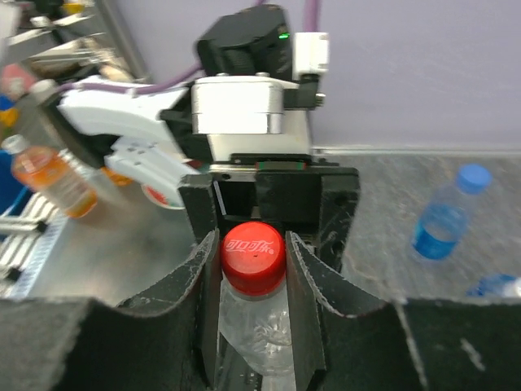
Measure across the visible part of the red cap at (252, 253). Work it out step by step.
Real size ≈ 3.2 cm
Edge pixels: (251, 221), (255, 295)
Size in pixels = √((255 - 251)² + (295 - 221)²) = 74 px
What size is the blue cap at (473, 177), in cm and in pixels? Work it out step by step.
Real size ≈ 3.5 cm
Edge pixels: (466, 192), (480, 165)
Size in pixels = √((480 - 466)² + (192 - 165)²) = 30 px
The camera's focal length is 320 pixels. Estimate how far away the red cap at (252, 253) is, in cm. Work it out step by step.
Distance from the camera = focal length × real size / size in pixels = 320 × 3.2 / 74 = 13.8 cm
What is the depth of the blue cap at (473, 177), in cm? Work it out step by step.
Distance from the camera = focal length × real size / size in pixels = 320 × 3.5 / 30 = 37.3 cm
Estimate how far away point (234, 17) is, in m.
0.227
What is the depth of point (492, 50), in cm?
54.0
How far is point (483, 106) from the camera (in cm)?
63.0
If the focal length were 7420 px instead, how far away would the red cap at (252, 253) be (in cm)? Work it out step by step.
Distance from the camera = focal length × real size / size in pixels = 7420 × 3.2 / 74 = 320.9 cm
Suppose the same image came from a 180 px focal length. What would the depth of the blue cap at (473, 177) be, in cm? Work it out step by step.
Distance from the camera = focal length × real size / size in pixels = 180 × 3.5 / 30 = 21.0 cm
